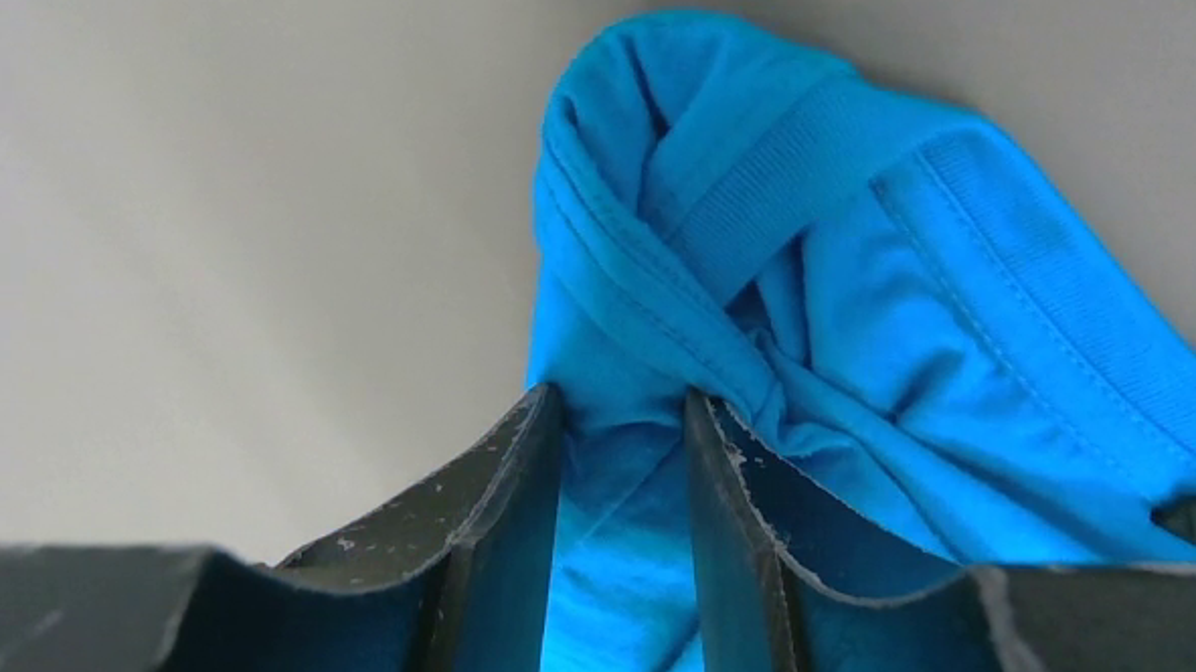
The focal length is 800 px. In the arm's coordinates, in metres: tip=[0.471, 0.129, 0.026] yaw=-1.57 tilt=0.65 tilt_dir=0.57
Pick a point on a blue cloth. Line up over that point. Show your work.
Blue cloth: at (814, 245)
Where the gripper would land: (621, 399)
Offset right in the image ~ 0.032 m
Offset up in the image ~ 0.033 m
Image right, in the arm's axes = (cos(yaw), sin(yaw)) = (cos(-1.57), sin(-1.57)) = (0.001, -1.000)
Image up, in the arm's axes = (-sin(yaw), cos(yaw)) = (1.000, 0.001)
Move = offset right * image right + offset up * image up = 0.032 * (0.001, -1.000) + 0.033 * (1.000, 0.001) = (0.033, -0.032) m
New position = tip + move = (0.471, 0.129) + (0.033, -0.032) = (0.504, 0.097) m
Distance to move = sqrt(0.033**2 + (-0.032)**2) = 0.046 m
Lined up before the move (within 0.02 m)? 0.046 >= 0.02, so no
